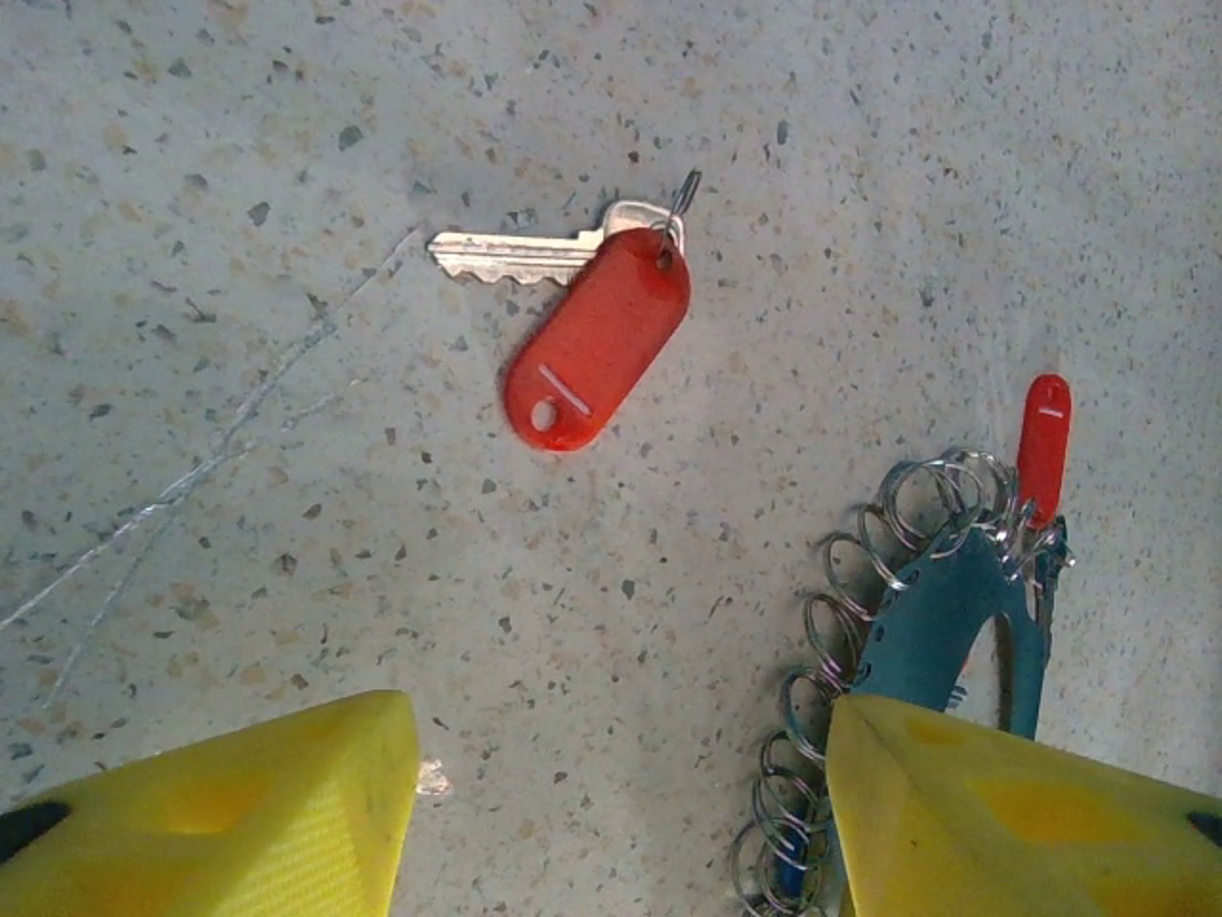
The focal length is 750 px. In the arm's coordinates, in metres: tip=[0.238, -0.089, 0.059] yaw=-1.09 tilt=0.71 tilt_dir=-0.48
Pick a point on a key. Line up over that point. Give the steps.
Key: pixel (527, 258)
Where the gripper would land: (463, 625)
Offset right in the picture ≈ 0.013 m
Offset up in the picture ≈ 0.066 m
Picture right, in the arm's axes = (cos(yaw), sin(yaw)) = (cos(-1.09), sin(-1.09)) = (0.462, -0.887)
Picture up, in the arm's axes = (-sin(yaw), cos(yaw)) = (0.887, 0.462)
Move = offset right × picture right + offset up × picture up = 0.013 × (0.462, -0.887) + 0.066 × (0.887, 0.462) = (0.065, 0.019) m
Goal = tip + move = (0.238, -0.089) + (0.065, 0.019) = (0.303, -0.070) m
Length of the move = √(0.065² + 0.019²) = 0.068 m
Already lined up (within 0.02 m)? 0.068 ≥ 0.02, so no
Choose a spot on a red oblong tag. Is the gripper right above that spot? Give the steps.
Red oblong tag: pixel (579, 367)
Where the gripper would land: (463, 625)
Offset right in the picture ≈ 0.022 m
Offset up in the picture ≈ 0.046 m
Picture right, in the arm's axes = (cos(yaw), sin(yaw)) = (cos(-1.09), sin(-1.09)) = (0.462, -0.887)
Picture up, in the arm's axes = (-sin(yaw), cos(yaw)) = (0.887, 0.462)
Move = offset right × picture right + offset up × picture up = 0.022 × (0.462, -0.887) + 0.046 × (0.887, 0.462) = (0.051, 0.002) m
Goal = tip + move = (0.238, -0.089) + (0.051, 0.002) = (0.289, -0.087) m
Length of the move = √(0.051² + 0.002²) = 0.051 m
Lined up (within 0.02 m)? 0.051 ≥ 0.02, so no
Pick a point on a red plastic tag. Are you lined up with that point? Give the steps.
Red plastic tag: pixel (1051, 402)
Where the gripper would land: (463, 625)
Offset right in the picture ≈ 0.197 m
Offset up in the picture ≈ 0.038 m
Picture right, in the arm's axes = (cos(yaw), sin(yaw)) = (cos(-1.09), sin(-1.09)) = (0.462, -0.887)
Picture up, in the arm's axes = (-sin(yaw), cos(yaw)) = (0.887, 0.462)
Move = offset right × picture right + offset up × picture up = 0.197 × (0.462, -0.887) + 0.038 × (0.887, 0.462) = (0.125, -0.157) m
Goal = tip + move = (0.238, -0.089) + (0.125, -0.157) = (0.363, -0.246) m
Length of the move = √(0.125² + (-0.157)²) = 0.201 m
Lined up (within 0.02 m)? 0.201 ≥ 0.02, so no
